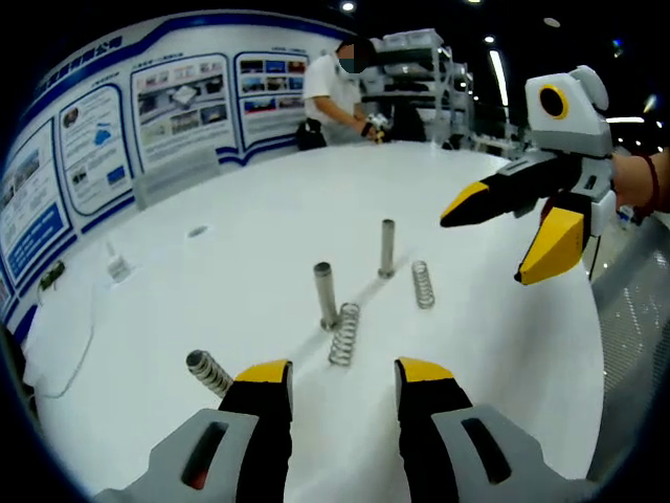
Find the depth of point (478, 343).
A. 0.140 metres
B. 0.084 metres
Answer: A
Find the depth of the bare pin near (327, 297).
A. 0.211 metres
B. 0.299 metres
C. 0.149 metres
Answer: C
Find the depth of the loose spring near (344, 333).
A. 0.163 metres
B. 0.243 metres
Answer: A
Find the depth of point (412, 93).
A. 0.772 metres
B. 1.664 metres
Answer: B
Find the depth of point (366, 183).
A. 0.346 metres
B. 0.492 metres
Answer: B
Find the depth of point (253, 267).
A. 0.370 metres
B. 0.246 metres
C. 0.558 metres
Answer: B
